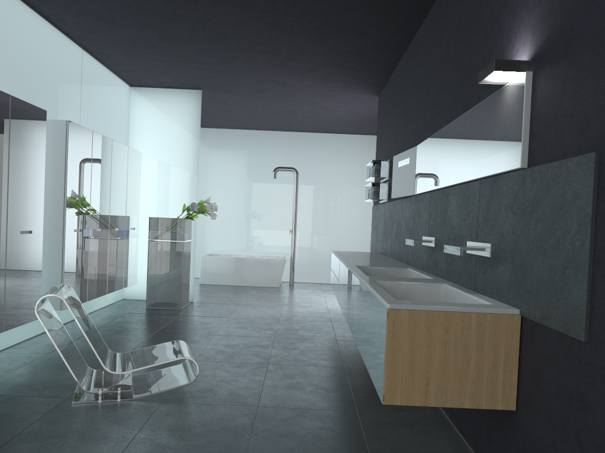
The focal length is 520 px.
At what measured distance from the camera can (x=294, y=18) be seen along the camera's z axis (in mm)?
5853

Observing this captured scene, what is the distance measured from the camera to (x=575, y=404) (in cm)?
229

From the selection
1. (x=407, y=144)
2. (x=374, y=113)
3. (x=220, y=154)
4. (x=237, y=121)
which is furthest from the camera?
(x=220, y=154)

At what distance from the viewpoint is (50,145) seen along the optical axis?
6.05m

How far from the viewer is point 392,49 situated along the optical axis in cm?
672

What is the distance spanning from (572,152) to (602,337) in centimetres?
85

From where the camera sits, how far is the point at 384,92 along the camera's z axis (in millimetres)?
8547

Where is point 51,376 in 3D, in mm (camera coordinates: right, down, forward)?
(-2296, 1269, 4785)

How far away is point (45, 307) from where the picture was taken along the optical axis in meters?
4.36

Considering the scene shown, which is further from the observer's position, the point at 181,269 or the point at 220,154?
the point at 220,154

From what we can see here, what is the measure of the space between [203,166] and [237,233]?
6.21ft

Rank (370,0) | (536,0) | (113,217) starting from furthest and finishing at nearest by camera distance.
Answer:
(113,217) > (370,0) > (536,0)

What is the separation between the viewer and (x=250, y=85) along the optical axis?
28.9ft

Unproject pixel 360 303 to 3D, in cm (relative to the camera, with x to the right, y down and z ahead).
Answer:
(46, 52, 417)

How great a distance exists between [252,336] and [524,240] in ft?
15.0

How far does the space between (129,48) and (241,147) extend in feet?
19.7

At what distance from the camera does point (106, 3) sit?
5660mm

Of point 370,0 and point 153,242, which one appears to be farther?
point 153,242

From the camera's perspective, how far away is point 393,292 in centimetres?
408

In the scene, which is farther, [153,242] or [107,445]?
[153,242]

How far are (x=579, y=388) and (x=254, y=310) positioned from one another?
6.85 metres

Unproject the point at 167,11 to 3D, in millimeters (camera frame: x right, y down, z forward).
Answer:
(-1498, -2516, 5812)

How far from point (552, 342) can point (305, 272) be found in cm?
1071
